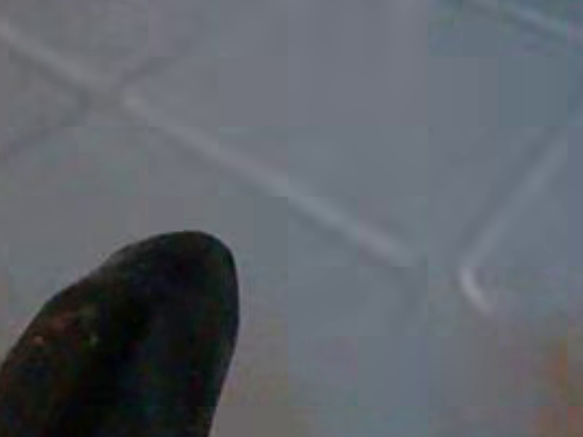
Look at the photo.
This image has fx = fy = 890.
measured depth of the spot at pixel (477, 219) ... 18.1 centimeters.
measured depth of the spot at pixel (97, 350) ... 7.5 centimeters.
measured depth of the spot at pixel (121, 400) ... 7.4 centimeters.
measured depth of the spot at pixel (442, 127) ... 20.9 centimeters.
